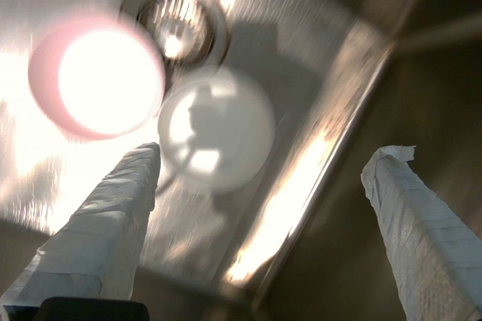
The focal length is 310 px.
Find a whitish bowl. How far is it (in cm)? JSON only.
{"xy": [216, 128], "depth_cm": 37.4}
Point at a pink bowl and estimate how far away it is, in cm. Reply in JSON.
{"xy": [97, 77], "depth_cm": 33.2}
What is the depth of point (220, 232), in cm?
39.8
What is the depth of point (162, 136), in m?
0.36
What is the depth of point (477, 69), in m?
0.26
